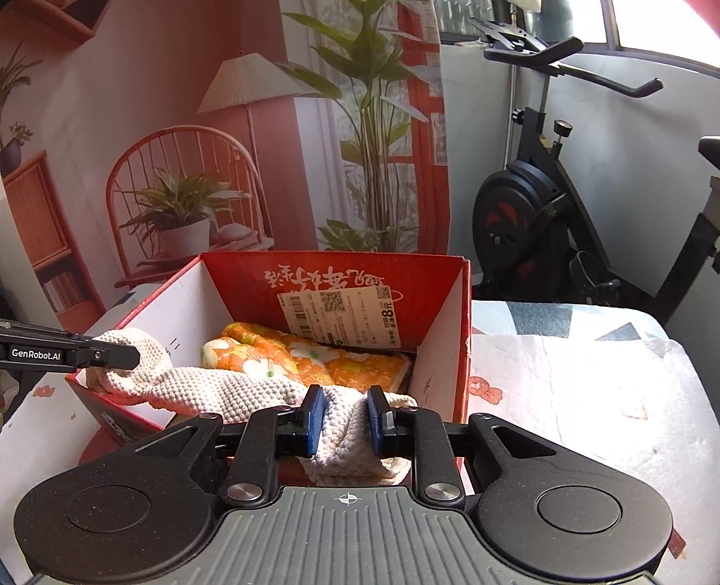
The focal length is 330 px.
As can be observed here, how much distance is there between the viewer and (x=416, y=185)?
2.777ft

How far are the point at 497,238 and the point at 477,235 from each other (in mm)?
135

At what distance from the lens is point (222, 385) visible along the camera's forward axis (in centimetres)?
17.2

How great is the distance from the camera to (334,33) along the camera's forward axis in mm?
585

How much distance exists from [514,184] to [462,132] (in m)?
0.344

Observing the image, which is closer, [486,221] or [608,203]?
[608,203]

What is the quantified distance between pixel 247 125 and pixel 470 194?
3.001 ft

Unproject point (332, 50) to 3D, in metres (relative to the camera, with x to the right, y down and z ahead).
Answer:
(-0.027, -0.620, 0.611)

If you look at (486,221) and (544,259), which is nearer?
(544,259)

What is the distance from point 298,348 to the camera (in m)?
0.355

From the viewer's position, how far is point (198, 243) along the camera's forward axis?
2.639 ft

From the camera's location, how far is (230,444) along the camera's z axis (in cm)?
8.7

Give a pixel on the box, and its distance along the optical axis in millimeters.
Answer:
(463, 341), 205 millimeters

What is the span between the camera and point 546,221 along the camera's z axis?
0.793 m

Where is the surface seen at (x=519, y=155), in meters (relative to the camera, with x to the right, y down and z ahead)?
(0.544, -0.493, 0.856)

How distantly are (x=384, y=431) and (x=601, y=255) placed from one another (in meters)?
0.867

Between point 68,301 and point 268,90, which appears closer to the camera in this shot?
point 268,90

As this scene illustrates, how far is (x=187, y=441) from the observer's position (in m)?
0.081
